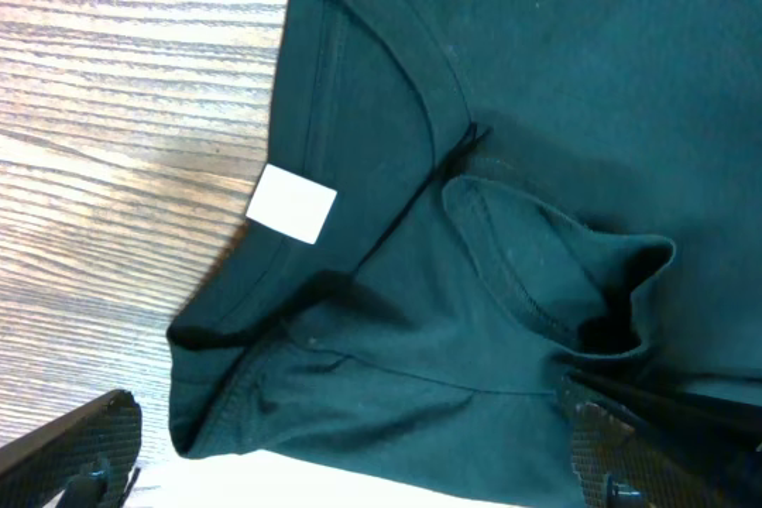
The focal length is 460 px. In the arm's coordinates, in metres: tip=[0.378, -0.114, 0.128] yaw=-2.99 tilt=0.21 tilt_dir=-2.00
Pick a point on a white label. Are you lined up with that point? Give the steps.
White label: at (291, 203)
Where the gripper would land: (327, 247)
Offset right in the picture ≈ -0.017 m
Offset up in the picture ≈ 0.022 m
Picture right, in the arm's axes = (cos(yaw), sin(yaw)) = (cos(-2.99), sin(-2.99)) = (-0.989, -0.151)
Picture up, in the arm's axes = (-sin(yaw), cos(yaw)) = (0.151, -0.989)
Move = offset right · picture right + offset up · picture up = -0.017 · (-0.989, -0.151) + 0.022 · (0.151, -0.989) = (0.020, -0.019) m
New position = tip + move = (0.378, -0.114) + (0.020, -0.019) = (0.398, -0.133) m
Length of the move = √(0.020² + (-0.019)²) = 0.028 m
Lined up (within 0.02 m)? 0.028 ≥ 0.02, so no
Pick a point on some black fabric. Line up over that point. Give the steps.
Black fabric: at (594, 247)
Where the gripper would land: (327, 247)
Offset right in the picture ≈ 0.138 m
Offset up in the picture ≈ -0.003 m
Picture right, in the arm's axes = (cos(yaw), sin(yaw)) = (cos(-2.99), sin(-2.99)) = (-0.989, -0.151)
Picture up, in the arm's axes = (-sin(yaw), cos(yaw)) = (0.151, -0.989)
Move = offset right · picture right + offset up · picture up = 0.138 · (-0.989, -0.151) + (-0.003) · (0.151, -0.989) = (-0.137, -0.018) m
New position = tip + move = (0.378, -0.114) + (-0.137, -0.018) = (0.241, -0.132) m
Length of the move = √((-0.137)² + (-0.018)²) = 0.138 m
Lined up already (within 0.02 m)? 0.138 ≥ 0.02, so no
